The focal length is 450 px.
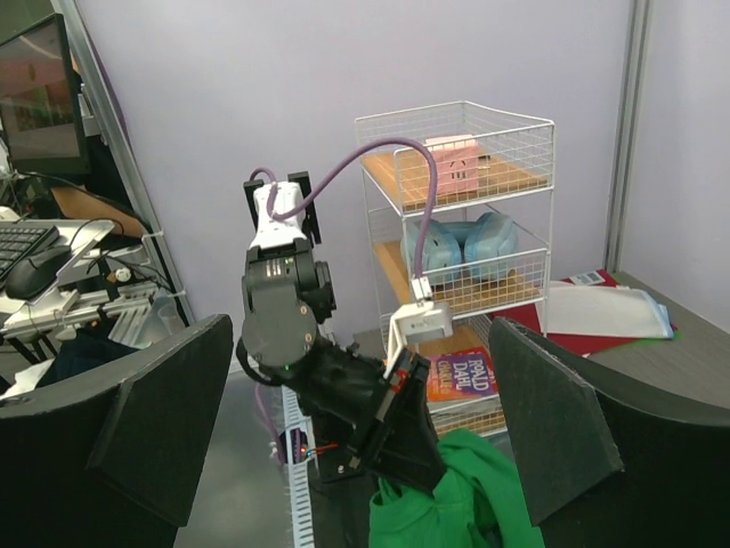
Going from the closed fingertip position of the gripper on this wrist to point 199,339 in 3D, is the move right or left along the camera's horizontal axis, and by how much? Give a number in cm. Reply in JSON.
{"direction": "left", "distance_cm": 4.3}

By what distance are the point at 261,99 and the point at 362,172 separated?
8.94 inches

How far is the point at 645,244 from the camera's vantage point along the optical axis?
1006mm

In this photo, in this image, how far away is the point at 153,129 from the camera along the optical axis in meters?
0.783

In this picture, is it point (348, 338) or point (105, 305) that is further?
point (105, 305)

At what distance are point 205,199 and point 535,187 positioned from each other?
0.597m

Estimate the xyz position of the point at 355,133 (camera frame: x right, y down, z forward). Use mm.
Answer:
(-22, -268, 852)

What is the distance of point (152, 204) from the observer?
832 millimetres

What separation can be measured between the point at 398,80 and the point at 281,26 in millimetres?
226

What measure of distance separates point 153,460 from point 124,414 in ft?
0.059

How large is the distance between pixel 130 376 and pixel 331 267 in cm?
87.3

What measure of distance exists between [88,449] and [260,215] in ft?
1.597

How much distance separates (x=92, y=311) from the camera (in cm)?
128.7

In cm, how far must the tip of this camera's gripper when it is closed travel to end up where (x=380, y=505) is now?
31.7

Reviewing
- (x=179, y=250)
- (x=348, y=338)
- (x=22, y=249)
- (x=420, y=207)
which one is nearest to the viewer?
(x=420, y=207)

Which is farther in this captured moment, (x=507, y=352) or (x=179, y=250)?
(x=179, y=250)

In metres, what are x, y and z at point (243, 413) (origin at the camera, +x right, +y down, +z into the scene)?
(-0.235, 0.267, 0.847)

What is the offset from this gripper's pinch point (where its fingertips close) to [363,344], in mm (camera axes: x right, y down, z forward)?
(-5, 139, 848)

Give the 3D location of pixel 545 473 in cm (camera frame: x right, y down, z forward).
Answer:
(4.1, 4.6, 10.2)

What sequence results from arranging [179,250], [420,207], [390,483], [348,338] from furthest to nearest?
[348,338] → [179,250] → [420,207] → [390,483]

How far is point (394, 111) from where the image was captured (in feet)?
2.780

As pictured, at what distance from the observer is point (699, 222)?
858 millimetres

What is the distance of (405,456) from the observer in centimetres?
38.1

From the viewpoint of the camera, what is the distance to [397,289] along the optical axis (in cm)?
67.1

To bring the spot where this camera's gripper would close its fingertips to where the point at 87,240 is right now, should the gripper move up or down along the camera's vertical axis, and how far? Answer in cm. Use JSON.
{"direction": "up", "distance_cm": 6.9}

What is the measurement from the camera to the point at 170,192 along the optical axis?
832 mm

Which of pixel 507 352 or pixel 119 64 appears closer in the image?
pixel 507 352
